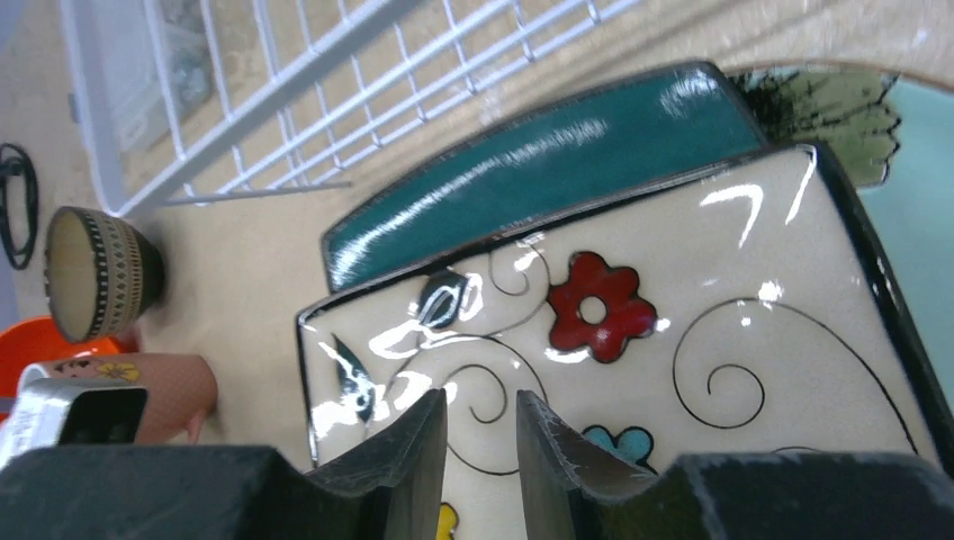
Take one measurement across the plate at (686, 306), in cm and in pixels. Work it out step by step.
True size ≈ 20.7 cm
Edges: (306, 393), (903, 303)
Size in the image = √((903 − 306)² + (393 − 303)²) = 604 px
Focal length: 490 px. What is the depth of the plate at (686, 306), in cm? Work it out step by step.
Distance = focal length × true size / size in the image = 490 × 20.7 / 604 = 16.8 cm
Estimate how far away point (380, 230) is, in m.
0.192
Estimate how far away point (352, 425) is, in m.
0.201
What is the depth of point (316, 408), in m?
0.204
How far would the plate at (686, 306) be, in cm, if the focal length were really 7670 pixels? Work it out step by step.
Distance = focal length × true size / size in the image = 7670 × 20.7 / 604 = 262.9 cm
